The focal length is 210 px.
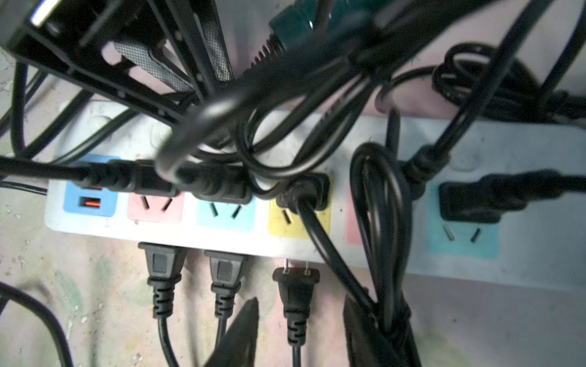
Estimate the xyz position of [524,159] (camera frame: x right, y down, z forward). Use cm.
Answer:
(12.3, -1.4, 10.9)

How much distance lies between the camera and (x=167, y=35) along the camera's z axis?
0.263 feet

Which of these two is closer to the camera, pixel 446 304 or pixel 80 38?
pixel 80 38

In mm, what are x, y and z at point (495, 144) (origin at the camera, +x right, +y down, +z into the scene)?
(109, -23, 111)

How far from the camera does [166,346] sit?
0.428 ft

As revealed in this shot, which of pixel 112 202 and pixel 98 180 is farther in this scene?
pixel 112 202

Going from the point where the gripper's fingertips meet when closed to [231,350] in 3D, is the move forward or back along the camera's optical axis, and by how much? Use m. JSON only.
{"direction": "back", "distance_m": 0.030}

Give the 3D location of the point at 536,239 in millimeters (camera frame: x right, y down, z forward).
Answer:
(124, 24, 105)

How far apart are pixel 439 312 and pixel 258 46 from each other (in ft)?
0.716

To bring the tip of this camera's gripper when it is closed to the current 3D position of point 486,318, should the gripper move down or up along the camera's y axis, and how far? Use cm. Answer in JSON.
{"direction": "down", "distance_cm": 2.6}

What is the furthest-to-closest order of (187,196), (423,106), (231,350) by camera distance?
(423,106) > (187,196) > (231,350)

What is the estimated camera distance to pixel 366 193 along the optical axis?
81mm

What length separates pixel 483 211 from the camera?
9.4cm

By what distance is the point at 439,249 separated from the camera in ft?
0.358

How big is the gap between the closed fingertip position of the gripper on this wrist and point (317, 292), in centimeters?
5.1

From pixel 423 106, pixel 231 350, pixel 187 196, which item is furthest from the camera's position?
pixel 423 106

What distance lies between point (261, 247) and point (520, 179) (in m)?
0.113

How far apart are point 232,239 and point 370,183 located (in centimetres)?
8.1

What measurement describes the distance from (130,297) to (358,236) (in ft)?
0.559

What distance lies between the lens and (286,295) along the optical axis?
0.401 feet

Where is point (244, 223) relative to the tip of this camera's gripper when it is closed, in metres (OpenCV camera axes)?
(-0.029, -0.032, 0.022)

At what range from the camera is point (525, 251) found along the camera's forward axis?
0.105 m

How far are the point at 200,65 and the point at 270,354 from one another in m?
0.164

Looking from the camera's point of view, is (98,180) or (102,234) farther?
(102,234)

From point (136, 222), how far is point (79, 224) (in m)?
0.037

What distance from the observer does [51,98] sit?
0.567 ft

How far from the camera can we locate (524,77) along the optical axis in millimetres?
121
